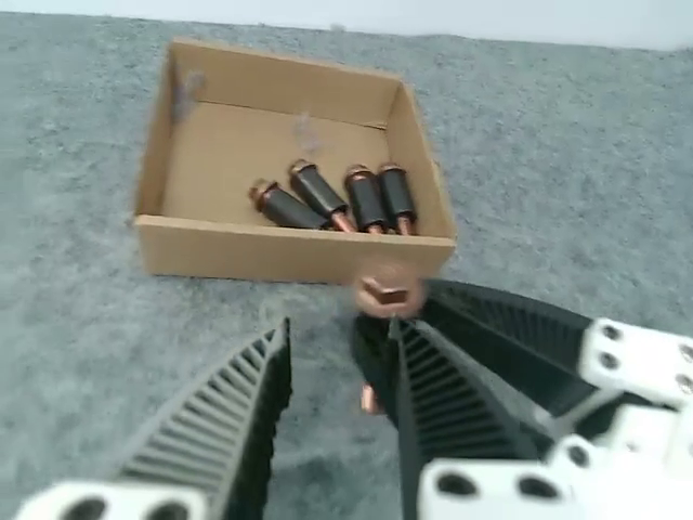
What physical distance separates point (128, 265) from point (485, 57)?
0.354 metres

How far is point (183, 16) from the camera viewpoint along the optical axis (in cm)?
38.4

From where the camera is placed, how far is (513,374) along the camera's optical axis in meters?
0.162

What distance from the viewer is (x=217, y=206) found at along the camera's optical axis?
274mm

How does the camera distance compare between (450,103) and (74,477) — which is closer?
(74,477)

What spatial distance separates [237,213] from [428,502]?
0.732ft

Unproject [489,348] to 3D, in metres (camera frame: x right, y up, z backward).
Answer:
(0.047, -0.028, -0.163)

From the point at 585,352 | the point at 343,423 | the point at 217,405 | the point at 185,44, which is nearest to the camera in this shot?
the point at 217,405

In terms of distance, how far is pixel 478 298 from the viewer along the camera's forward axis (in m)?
0.169

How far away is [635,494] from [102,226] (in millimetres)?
243

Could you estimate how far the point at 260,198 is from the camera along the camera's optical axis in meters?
0.267

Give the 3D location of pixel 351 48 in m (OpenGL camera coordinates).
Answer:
(0.003, 0.178, -0.406)

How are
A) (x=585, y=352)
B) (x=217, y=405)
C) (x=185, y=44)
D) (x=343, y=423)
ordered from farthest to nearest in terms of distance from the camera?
(x=185, y=44) > (x=343, y=423) > (x=585, y=352) > (x=217, y=405)

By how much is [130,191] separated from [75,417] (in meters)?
0.123

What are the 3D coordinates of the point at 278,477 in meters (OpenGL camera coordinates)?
(-0.027, -0.083, -0.190)

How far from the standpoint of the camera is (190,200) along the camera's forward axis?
0.895ft

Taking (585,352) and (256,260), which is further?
(256,260)

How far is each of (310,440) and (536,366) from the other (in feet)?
0.316

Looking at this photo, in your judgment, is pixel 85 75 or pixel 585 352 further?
pixel 85 75

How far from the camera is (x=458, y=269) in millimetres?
281

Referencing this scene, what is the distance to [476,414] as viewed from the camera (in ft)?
0.300

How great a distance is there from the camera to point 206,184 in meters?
0.282
